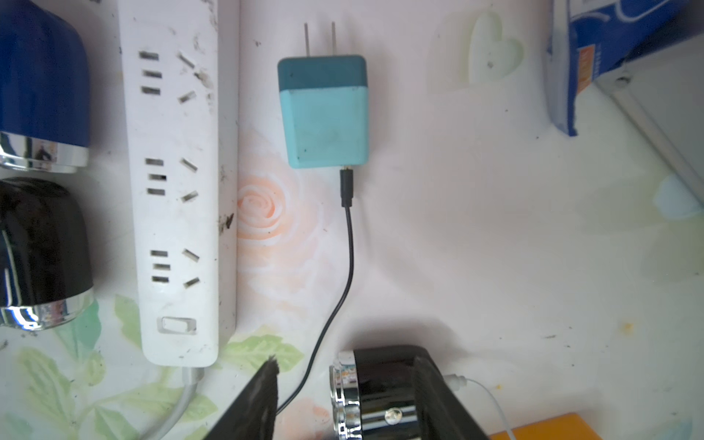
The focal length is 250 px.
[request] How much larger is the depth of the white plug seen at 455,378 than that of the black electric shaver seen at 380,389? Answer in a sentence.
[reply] The white plug seen at 455,378 is 3.3 centimetres farther back.
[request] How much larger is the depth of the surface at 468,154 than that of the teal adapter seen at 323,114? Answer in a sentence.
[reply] The surface at 468,154 is 3.3 centimetres farther back.
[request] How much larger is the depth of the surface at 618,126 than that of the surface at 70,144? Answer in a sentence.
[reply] The surface at 618,126 is 3.3 centimetres farther back.
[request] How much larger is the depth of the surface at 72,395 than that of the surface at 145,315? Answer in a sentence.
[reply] The surface at 72,395 is 3.4 centimetres farther back.
